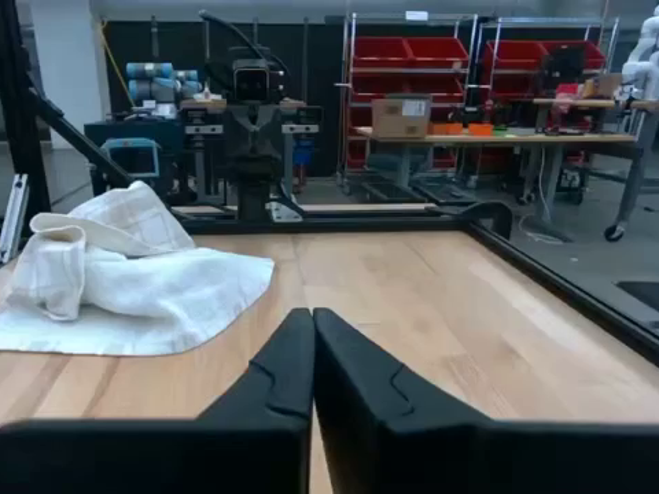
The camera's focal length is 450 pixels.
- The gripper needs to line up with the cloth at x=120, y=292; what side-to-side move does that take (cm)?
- Left by 16.8 centimeters
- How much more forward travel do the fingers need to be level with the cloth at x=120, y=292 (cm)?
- 31.7 centimeters
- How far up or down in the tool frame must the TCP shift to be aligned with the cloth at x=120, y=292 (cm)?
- Down by 14.8 centimeters
